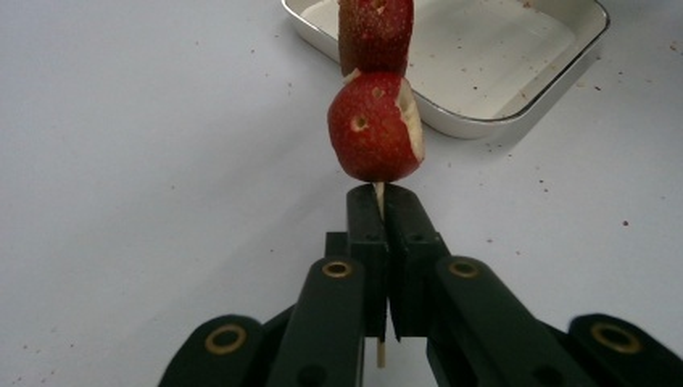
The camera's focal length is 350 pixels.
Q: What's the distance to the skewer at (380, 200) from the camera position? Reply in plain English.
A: I'd say 3.5 in.
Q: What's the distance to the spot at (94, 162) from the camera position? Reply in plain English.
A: I'd say 5.9 in.
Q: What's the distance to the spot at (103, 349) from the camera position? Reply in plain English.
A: I'd say 4.3 in.
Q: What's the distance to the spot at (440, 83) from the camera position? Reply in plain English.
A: I'd say 7.2 in.
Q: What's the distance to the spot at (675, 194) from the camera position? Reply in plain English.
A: I'd say 6.1 in.
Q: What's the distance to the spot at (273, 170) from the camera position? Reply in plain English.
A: I'd say 5.9 in.
